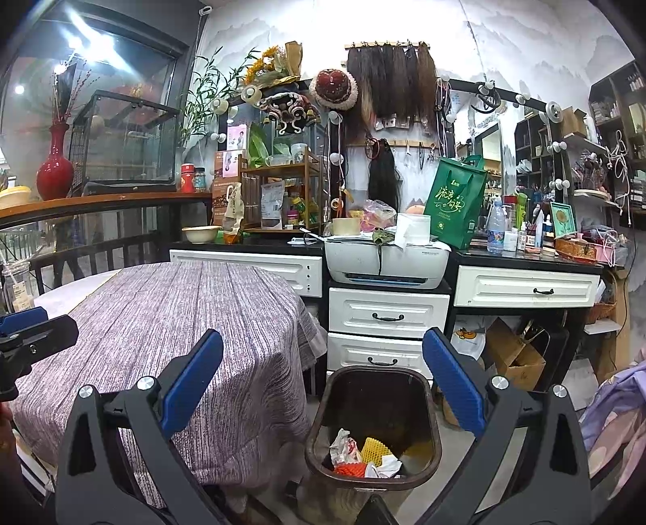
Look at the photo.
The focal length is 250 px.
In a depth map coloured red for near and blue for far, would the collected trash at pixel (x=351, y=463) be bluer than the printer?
no
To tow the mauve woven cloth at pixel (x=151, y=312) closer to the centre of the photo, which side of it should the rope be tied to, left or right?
right
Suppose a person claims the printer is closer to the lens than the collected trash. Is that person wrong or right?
wrong
